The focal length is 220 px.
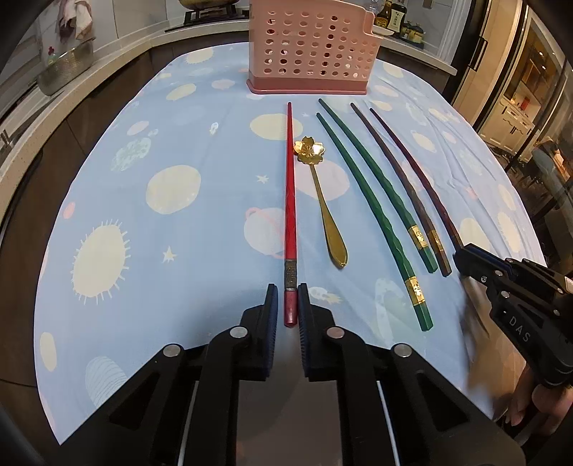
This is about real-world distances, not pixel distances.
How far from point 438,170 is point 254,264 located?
0.748 ft

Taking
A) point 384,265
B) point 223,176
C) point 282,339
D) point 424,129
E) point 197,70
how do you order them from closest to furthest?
point 282,339
point 384,265
point 223,176
point 424,129
point 197,70

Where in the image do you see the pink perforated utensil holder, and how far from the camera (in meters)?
(311,50), 0.206 meters

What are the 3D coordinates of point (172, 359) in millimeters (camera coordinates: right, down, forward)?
(-40, 44, 60)

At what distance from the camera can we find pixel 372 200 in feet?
0.55

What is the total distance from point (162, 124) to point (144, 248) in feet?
0.53

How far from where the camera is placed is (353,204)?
0.542 feet

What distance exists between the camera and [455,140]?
0.848 ft

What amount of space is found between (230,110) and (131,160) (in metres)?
0.12

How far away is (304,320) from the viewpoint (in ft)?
0.30

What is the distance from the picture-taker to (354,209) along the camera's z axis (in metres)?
0.16

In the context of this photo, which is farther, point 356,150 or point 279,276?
point 356,150

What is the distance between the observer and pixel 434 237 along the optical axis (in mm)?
153

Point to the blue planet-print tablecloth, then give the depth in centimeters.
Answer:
(179,251), 13.4 centimeters

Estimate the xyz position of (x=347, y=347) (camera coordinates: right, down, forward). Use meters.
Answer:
(0.022, 0.041, 0.069)

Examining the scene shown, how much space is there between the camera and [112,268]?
0.12 m

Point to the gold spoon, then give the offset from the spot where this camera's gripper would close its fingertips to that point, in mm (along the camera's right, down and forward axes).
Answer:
(322, 200), offset (27, -59, 34)

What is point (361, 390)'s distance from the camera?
0.161 ft

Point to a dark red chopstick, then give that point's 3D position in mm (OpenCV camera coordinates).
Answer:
(422, 179), at (139, -55, 191)

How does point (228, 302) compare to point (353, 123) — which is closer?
point (228, 302)

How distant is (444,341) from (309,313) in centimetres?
11.3
